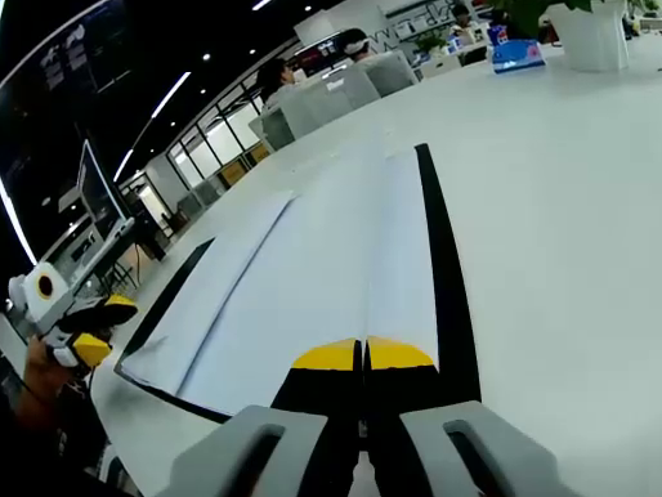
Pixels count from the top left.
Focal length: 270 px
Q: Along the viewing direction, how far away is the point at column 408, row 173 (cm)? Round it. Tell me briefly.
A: Somewhere near 26 centimetres.
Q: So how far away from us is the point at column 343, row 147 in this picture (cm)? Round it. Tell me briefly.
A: Depth: 52 centimetres.
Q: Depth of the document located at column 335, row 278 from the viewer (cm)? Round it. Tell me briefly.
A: Looks like 19 centimetres.
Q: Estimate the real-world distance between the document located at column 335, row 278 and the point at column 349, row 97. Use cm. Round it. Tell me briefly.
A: That's roughly 119 centimetres.
